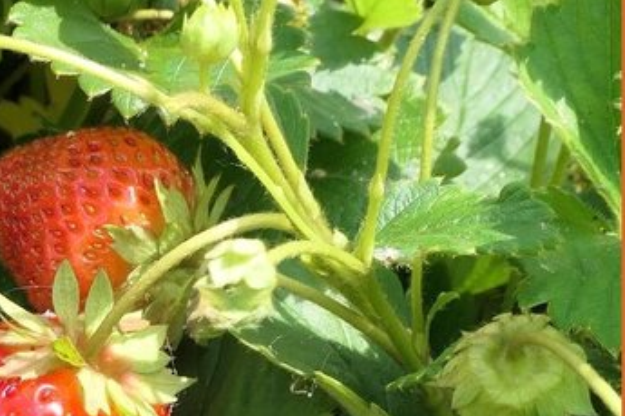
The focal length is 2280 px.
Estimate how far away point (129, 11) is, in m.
0.31
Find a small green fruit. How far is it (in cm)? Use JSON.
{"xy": [515, 382], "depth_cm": 25.6}
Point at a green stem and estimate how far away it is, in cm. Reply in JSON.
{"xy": [392, 122], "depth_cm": 27.0}
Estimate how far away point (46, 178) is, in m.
0.29
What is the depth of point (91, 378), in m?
0.26
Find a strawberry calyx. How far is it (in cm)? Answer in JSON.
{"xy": [95, 364], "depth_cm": 26.4}
